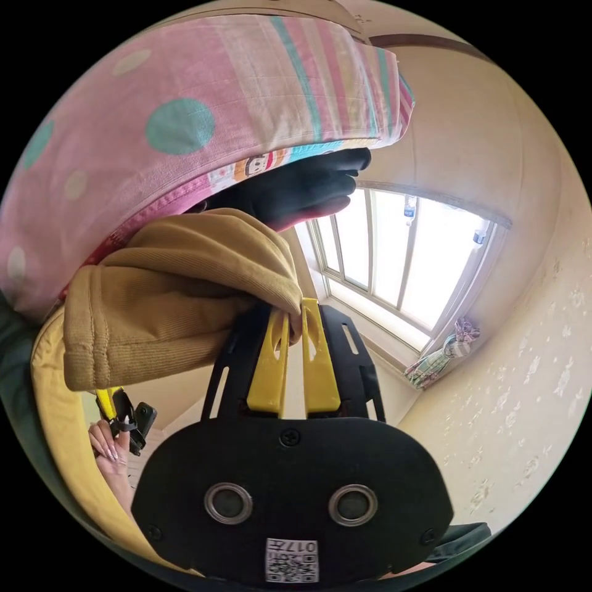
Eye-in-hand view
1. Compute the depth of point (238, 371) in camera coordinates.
7.2 cm
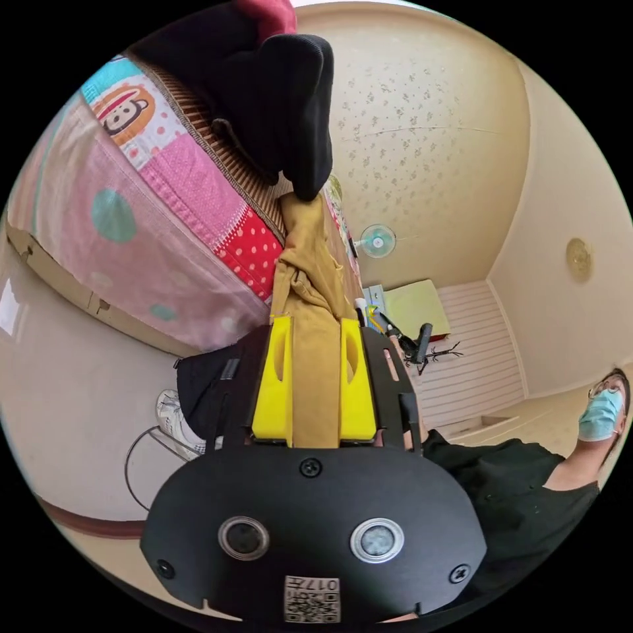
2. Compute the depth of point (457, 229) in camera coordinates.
205.8 cm
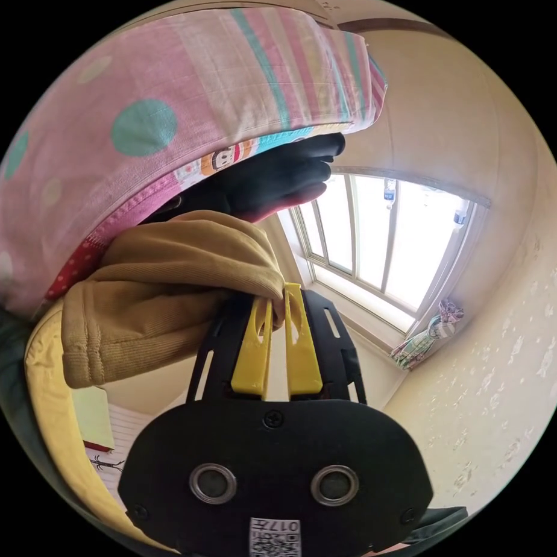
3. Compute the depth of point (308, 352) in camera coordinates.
7.4 cm
